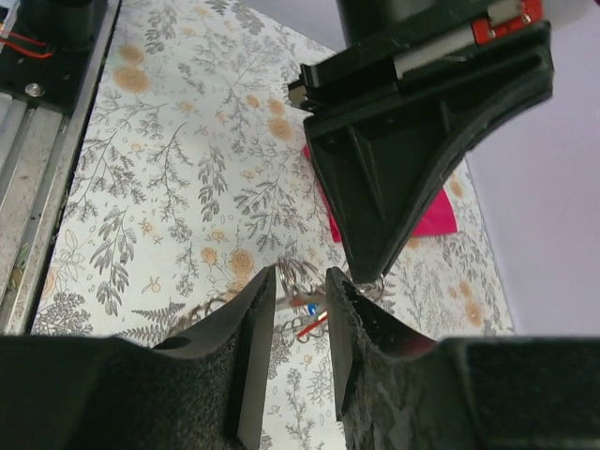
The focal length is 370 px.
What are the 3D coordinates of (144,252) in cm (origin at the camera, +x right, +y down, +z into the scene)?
(-15.7, 2.3, 36.2)

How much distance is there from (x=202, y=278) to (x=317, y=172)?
24.6 cm

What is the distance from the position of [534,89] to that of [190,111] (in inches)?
16.13

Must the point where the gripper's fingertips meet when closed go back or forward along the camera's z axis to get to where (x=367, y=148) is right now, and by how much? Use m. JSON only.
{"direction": "forward", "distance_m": 0.022}

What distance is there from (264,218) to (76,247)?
20.4 centimetres

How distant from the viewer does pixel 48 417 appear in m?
0.030

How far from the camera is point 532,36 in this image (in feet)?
0.387

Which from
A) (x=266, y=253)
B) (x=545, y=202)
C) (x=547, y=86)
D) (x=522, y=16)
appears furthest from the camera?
(x=545, y=202)

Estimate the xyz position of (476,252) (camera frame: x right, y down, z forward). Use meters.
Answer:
(0.325, 0.044, 0.686)

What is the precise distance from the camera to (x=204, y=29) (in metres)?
0.535

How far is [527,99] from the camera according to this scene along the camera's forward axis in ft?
0.471

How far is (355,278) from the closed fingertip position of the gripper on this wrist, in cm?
4.8

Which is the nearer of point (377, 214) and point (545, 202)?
point (377, 214)

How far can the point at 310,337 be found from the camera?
42.3 centimetres

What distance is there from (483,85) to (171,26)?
0.495 meters

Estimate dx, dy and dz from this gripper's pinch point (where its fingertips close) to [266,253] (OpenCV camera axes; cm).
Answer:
(-4.3, 1.0, 28.7)

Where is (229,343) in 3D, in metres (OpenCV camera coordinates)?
(-0.015, 0.023, 0.074)

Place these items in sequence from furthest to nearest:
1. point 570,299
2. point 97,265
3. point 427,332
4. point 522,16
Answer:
point 570,299
point 427,332
point 97,265
point 522,16

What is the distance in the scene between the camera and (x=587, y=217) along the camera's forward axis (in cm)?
61.4

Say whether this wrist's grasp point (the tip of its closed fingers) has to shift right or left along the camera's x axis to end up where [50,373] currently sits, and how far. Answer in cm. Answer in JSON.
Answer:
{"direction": "left", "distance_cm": 2.2}

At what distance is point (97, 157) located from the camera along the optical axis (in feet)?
1.228

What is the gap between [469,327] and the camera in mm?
585

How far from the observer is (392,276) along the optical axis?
0.537 metres

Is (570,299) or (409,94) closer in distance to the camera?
(409,94)

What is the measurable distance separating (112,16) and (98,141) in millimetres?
191

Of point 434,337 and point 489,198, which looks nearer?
point 434,337

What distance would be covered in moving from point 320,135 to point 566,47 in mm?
789
